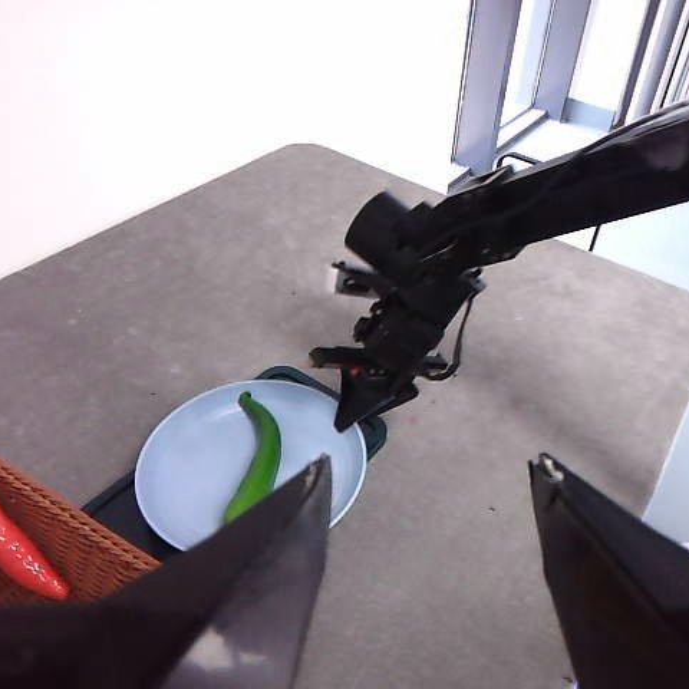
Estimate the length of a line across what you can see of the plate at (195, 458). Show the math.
Actual size ≈ 21.1 cm
Edges: (135, 478), (364, 440)
Apparent size = √((364 - 135)² + (478 - 440)²) = 232 px
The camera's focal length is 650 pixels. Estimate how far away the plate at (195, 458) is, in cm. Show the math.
Distance from the camera = focal length · actual size / apparent size = 650 · 21.1 / 232 = 59.1 cm
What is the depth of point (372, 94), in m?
1.310
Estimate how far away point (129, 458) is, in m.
0.623
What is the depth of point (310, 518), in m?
0.100
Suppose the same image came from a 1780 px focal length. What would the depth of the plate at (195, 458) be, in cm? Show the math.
Distance from the camera = focal length · actual size / apparent size = 1780 · 21.1 / 232 = 161.9 cm
